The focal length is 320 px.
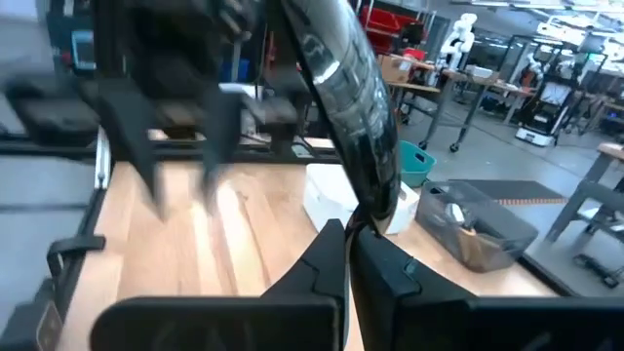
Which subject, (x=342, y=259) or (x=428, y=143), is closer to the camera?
(x=342, y=259)

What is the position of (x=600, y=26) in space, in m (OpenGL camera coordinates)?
(4.138, 2.161, -4.511)

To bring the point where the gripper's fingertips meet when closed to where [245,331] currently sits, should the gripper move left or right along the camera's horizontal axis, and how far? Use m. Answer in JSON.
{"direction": "left", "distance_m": 0.018}

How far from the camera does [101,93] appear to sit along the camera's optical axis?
7.47 inches

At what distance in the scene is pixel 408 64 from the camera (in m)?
3.30

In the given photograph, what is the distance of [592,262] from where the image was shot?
231.4 centimetres

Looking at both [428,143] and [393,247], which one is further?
[428,143]

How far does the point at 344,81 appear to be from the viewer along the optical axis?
75 mm

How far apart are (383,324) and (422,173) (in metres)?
0.78

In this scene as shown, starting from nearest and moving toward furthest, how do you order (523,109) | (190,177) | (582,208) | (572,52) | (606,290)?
(190,177) → (606,290) → (582,208) → (572,52) → (523,109)

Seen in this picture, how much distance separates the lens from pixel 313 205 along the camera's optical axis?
1.888 ft

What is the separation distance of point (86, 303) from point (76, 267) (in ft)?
0.21

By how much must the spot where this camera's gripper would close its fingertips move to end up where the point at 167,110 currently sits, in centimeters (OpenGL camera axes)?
(-11.3, 6.4, -10.9)

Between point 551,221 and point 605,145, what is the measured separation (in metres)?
0.85

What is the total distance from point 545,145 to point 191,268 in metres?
6.19

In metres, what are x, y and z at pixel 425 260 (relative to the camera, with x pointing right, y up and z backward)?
(0.199, -0.152, -0.562)

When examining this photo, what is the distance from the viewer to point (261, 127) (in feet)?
0.83

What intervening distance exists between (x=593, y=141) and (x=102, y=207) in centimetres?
666.8

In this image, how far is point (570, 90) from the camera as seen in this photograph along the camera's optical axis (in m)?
4.90

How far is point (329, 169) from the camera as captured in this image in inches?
24.72

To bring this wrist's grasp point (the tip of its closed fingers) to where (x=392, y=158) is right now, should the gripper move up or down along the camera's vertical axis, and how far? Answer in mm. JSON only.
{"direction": "up", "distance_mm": 23}

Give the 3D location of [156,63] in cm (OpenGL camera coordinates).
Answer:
(-10.5, 7.5, -20.8)

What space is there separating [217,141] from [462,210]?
0.64 m

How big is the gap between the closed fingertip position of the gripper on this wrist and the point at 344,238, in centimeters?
2.1

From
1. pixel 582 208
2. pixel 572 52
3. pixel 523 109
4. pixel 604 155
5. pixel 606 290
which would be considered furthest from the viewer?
pixel 523 109

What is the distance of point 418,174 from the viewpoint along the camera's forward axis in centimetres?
79.4
